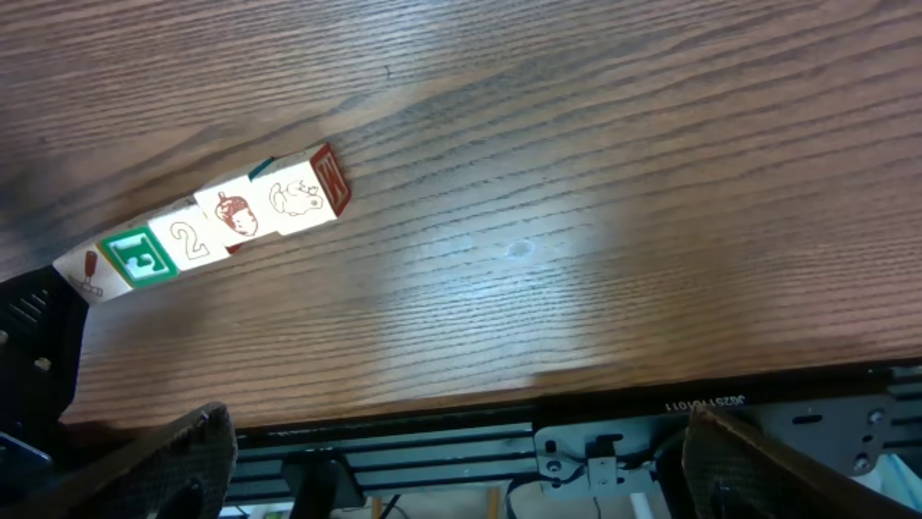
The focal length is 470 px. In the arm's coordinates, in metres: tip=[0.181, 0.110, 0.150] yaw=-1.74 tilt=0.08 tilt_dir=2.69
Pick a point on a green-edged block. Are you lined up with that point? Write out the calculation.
Green-edged block: pixel (133, 250)
Spot straight below the gripper: (466, 172)
Offset right in the image ≈ -0.164 m
Offset up in the image ≈ -0.033 m
Image right, in the arm's axes = (cos(yaw), sin(yaw)) = (cos(-1.74), sin(-1.74)) = (-0.168, -0.986)
Image up, in the arm's axes = (-sin(yaw), cos(yaw)) = (0.986, -0.168)
Move = offset right × image right + offset up × image up = -0.164 × (-0.168, -0.986) + (-0.033) × (0.986, -0.168) = (-0.005, 0.167) m
Target = tip + move = (0.181, 0.110) + (-0.005, 0.167) = (0.176, 0.277) m
Length of the move = √((-0.005)² + 0.167²) = 0.167 m
Lined up (within 0.02 m)? 0.167 ≥ 0.02, so no
